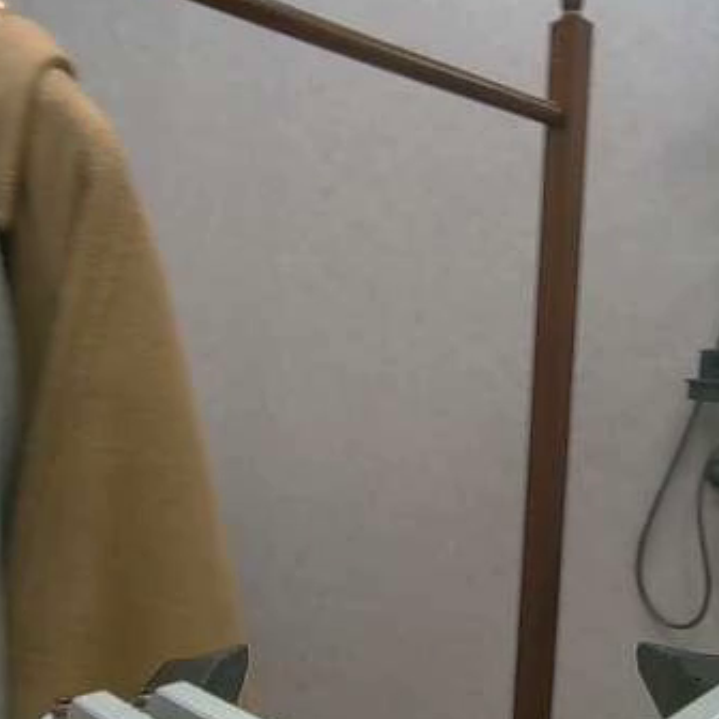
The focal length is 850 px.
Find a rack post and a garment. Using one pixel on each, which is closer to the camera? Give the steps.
Rack post: pixel (572, 33), depth ≈ 94.0 cm
Garment: pixel (120, 572), depth ≈ 40.9 cm
Comparison: 40.9 < 94.0
Closer: garment
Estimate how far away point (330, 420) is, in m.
2.076
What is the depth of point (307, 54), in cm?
198.1
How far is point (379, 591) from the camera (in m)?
2.053
